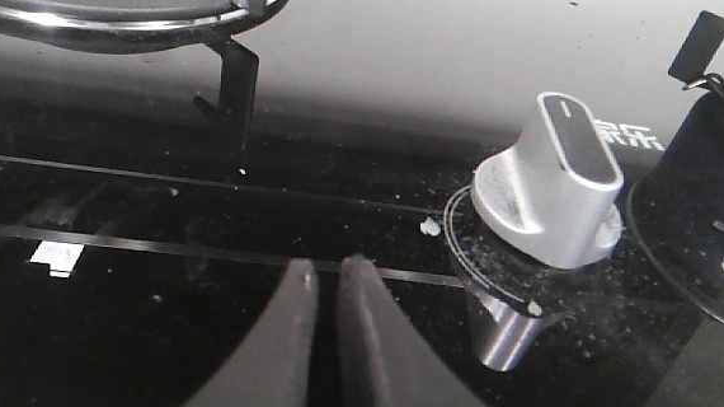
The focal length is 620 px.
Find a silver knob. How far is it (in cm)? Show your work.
Location: (544, 193)
Edge pixels: (513, 245), (602, 141)
Apparent size = sqrt((602 - 513)^2 + (245 - 141)^2) = 137 px
Physical size ≈ 3.7 cm
Depth = focal length * physical size / apparent size = 620 * 3.7 / 137 = 16.7 cm
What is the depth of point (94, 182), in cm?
18.8
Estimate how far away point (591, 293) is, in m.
0.18
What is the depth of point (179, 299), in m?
0.16
